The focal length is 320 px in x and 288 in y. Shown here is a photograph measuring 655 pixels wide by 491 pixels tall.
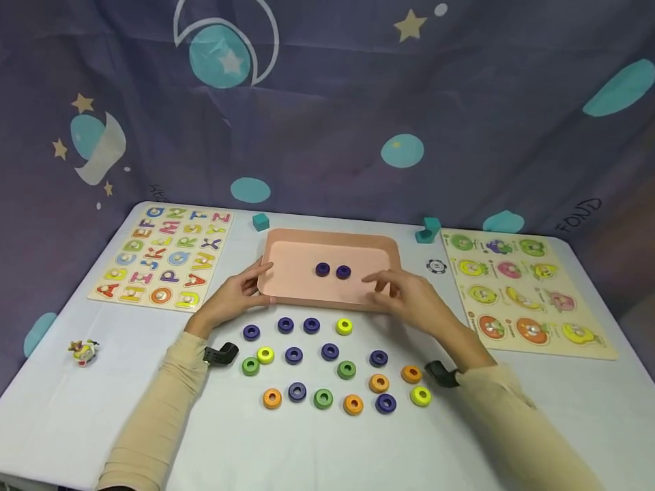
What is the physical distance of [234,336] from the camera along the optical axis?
1.773 ft

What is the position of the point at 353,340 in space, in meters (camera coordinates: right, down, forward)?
(0.044, 0.181, 0.564)

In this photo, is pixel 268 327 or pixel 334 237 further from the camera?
pixel 334 237

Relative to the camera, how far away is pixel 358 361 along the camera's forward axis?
53.4 centimetres

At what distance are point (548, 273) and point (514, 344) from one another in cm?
21.0

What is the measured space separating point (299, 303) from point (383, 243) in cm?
24.8

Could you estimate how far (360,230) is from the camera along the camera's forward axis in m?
0.766

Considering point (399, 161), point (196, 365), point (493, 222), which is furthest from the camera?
point (493, 222)

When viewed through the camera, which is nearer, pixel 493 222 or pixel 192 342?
pixel 192 342

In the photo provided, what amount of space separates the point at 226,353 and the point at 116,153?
0.502 m

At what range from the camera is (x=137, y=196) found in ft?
2.385

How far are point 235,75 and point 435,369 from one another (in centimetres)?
58.9

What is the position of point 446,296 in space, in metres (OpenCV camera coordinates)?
(0.221, 0.108, 0.649)

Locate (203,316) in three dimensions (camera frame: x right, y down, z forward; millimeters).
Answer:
(-200, 128, 491)

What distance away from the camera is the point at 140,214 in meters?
0.705

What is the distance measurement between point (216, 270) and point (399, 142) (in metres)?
0.440

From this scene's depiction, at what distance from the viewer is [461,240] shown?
747 millimetres

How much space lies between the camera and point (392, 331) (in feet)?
1.913

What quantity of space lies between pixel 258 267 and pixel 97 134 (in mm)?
427

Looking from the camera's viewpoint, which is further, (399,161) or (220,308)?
(399,161)

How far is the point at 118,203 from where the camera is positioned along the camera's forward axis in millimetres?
681

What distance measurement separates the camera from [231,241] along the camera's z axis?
67.8 cm

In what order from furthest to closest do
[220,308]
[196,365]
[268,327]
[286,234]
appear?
[286,234], [268,327], [220,308], [196,365]
